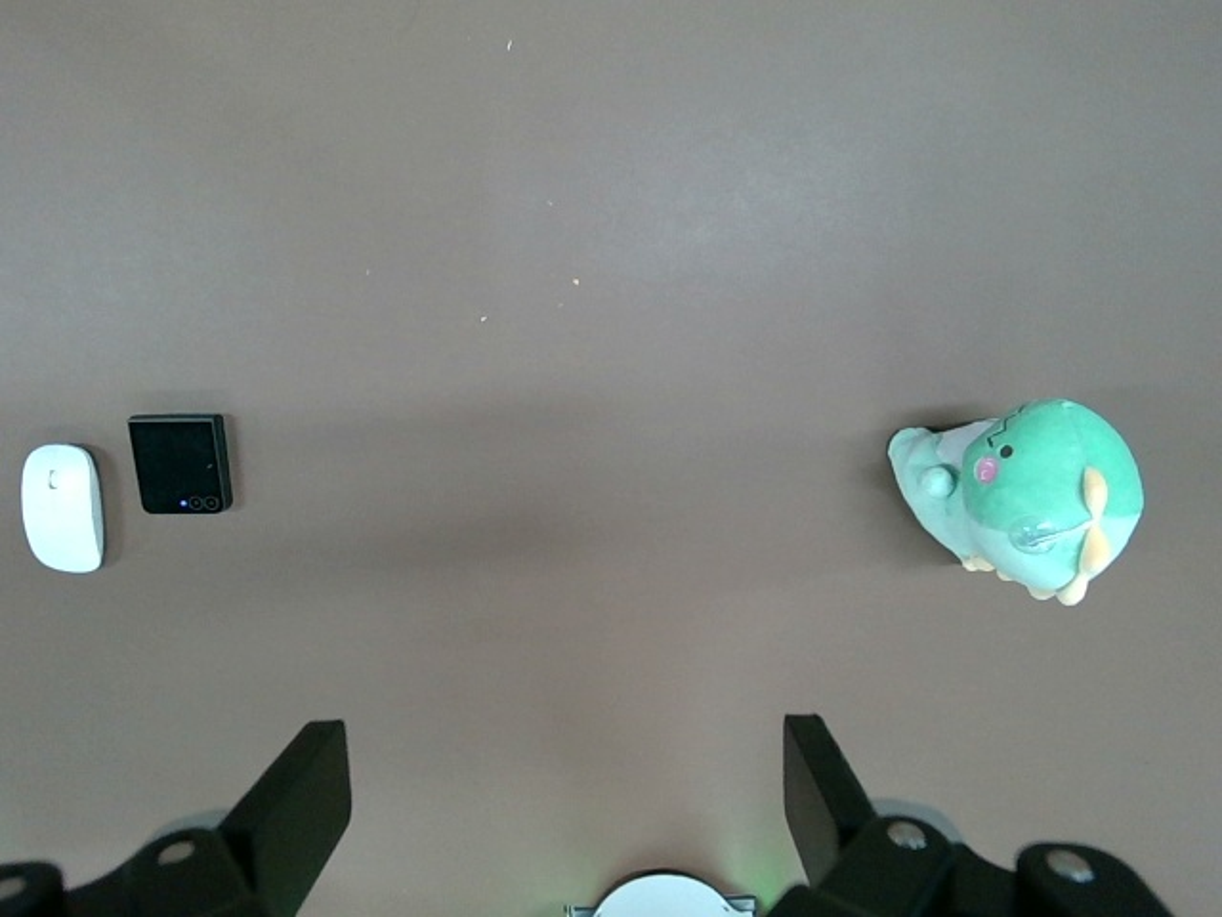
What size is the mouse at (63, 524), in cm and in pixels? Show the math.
Real size ≈ 11.3 cm
Edge pixels: (54, 443), (69, 573)
Size in pixels = sqrt((69 - 54)^2 + (573 - 443)^2) = 131 px
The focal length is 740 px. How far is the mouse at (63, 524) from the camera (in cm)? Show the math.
Distance = focal length * real size / size in pixels = 740 * 11.3 / 131 = 63.8 cm
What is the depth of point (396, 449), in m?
0.620
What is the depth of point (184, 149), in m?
0.567
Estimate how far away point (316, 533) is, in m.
0.638
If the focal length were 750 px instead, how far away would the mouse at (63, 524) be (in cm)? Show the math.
Distance = focal length * real size / size in pixels = 750 * 11.3 / 131 = 64.7 cm
